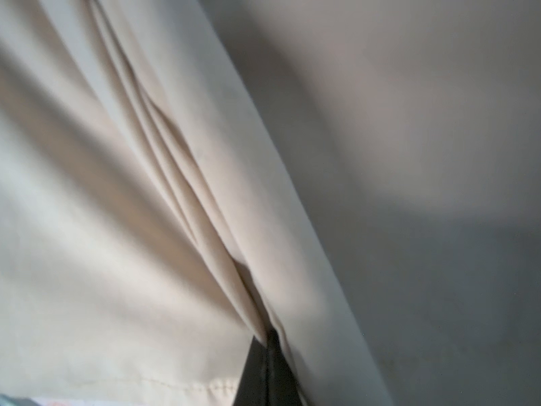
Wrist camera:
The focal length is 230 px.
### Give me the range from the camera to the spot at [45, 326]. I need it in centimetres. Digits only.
10.4

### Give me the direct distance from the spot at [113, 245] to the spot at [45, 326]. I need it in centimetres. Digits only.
6.1

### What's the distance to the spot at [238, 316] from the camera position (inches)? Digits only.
4.0

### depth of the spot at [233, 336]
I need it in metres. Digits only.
0.104

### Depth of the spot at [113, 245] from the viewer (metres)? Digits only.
0.091

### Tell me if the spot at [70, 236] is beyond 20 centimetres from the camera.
No.

